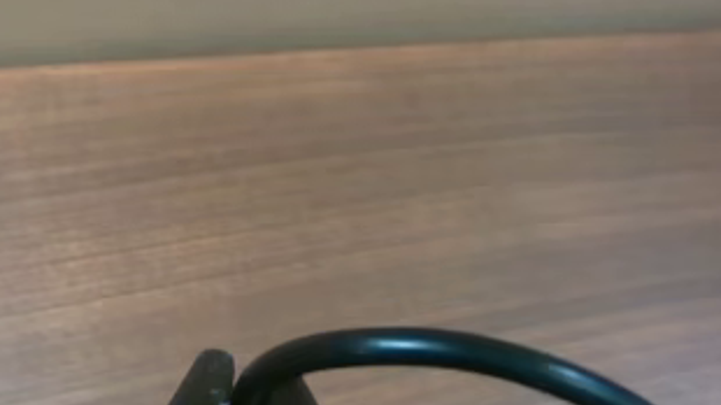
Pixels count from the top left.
Query: Estimate how far from the lens the surface at (643, 105) is.
Result: 60.4 centimeters
Query: From this vantage point, how far off is the surface at (194, 329)?
Result: 41.2 centimeters
Query: For the surface at (482, 194) and the surface at (29, 187), how much farther from the camera is the first?
Result: 8.3 centimeters
Query: 90 centimeters — is the surface at (203, 320) closer than that to the camera? Write 1 for yes and 0 for no.
Result: 1
Query: What's the distance to the surface at (580, 303) from the camera position?
Result: 48.6 centimeters
Query: Depth estimate for the surface at (359, 164), please.
Result: 50.5 centimeters
Query: How far is it from the surface at (203, 320) over to the surface at (580, 303)?
Result: 22.8 centimeters
Query: In the actual world, the surface at (359, 164) is how far from the surface at (482, 194)?
Result: 8.3 centimeters
